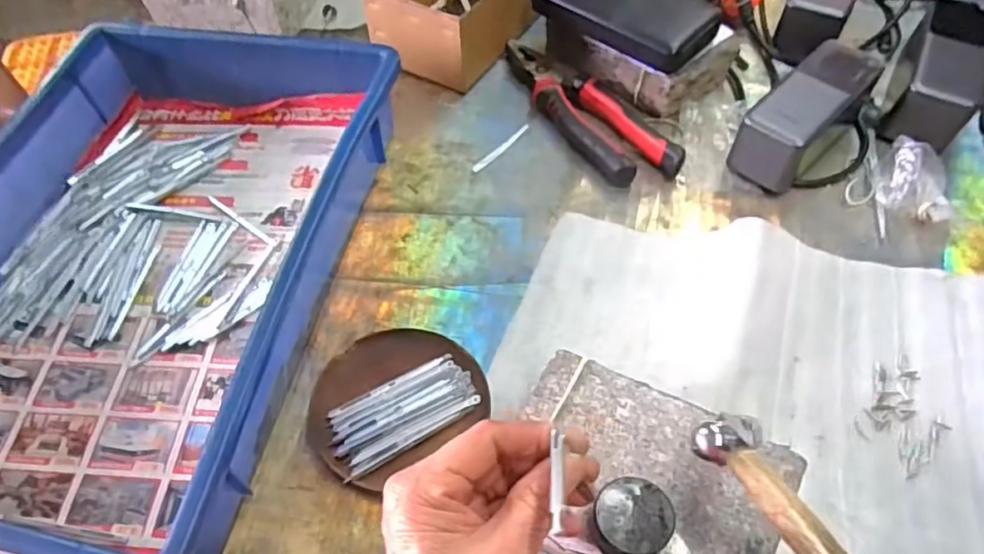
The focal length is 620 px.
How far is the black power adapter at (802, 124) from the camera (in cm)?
50.2
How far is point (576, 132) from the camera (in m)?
0.533
